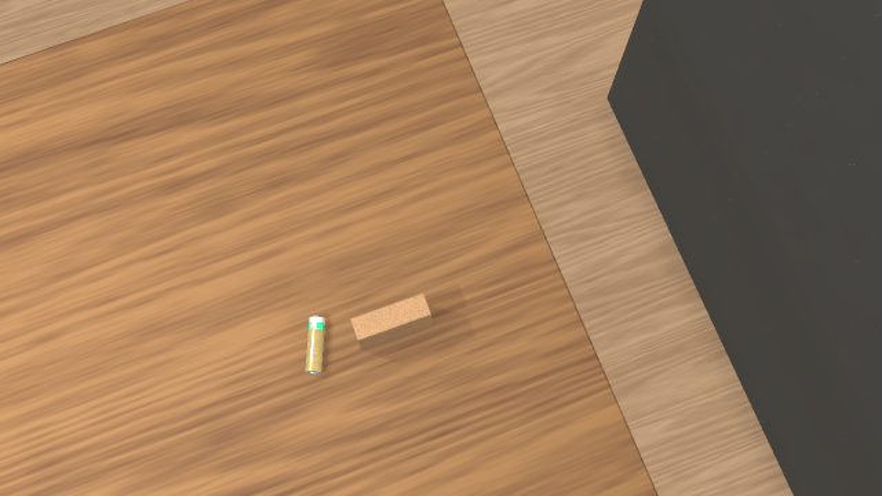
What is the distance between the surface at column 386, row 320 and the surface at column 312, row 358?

0.079 m

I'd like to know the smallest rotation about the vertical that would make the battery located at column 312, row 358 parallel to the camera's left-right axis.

87°

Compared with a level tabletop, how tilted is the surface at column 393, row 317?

1°

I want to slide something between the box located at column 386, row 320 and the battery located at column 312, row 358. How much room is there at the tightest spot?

0.026 m

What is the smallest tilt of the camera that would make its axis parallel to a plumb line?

16°

